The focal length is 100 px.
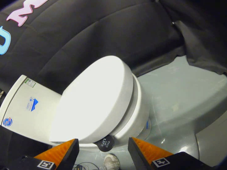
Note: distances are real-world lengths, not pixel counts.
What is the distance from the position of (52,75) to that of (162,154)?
893 millimetres

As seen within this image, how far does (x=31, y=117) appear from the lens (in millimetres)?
359

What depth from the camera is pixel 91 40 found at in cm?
57.8

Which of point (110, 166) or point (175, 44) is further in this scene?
point (175, 44)

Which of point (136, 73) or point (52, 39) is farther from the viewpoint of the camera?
point (136, 73)

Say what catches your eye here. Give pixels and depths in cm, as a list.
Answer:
- white shoe (111, 164): 41.7 cm
- pale grey floor (182, 94): 48.6 cm
- small round black tag (104, 143): 17.3 cm
- glossy white ceramic toilet (132, 119): 20.9 cm
- white cistern (26, 109): 36.0 cm

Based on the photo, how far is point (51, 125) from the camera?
1.369 ft

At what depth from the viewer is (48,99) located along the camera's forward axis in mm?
499

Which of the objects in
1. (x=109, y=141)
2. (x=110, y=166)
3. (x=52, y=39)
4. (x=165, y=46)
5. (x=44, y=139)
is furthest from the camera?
(x=165, y=46)

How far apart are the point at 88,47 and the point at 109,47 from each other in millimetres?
128

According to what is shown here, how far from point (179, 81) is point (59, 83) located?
92.5cm

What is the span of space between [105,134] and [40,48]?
29.85 inches

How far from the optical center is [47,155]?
67mm

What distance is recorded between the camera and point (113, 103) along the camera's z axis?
0.584 ft

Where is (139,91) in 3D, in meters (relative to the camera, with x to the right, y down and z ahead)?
(0.061, 0.017, 0.236)

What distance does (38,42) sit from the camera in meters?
0.510

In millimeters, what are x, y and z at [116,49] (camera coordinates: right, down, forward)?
(22, -272, 645)

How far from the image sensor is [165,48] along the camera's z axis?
25.08 inches
